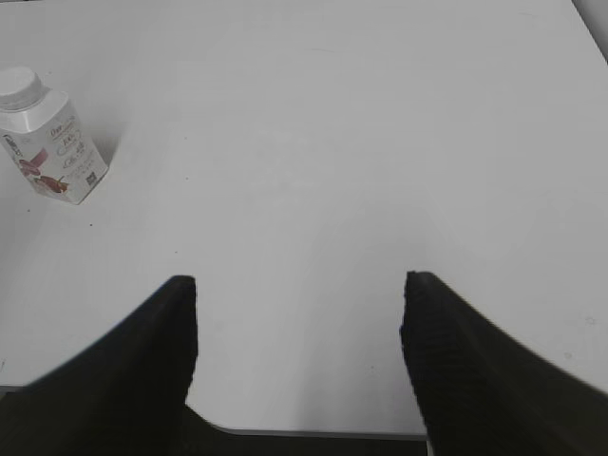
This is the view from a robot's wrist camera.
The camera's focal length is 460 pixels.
Should the gripper move to the right or to the left in order to pull away from the white cap at x=22, y=89?

Right

Determine whether the gripper lies to the right or left of the bottle at x=45, y=140 in image coordinates.

Right

Is 20 inches of forward travel enough to carry the fingertips beyond the point where they line up with the white cap at x=22, y=89? True or false?

True

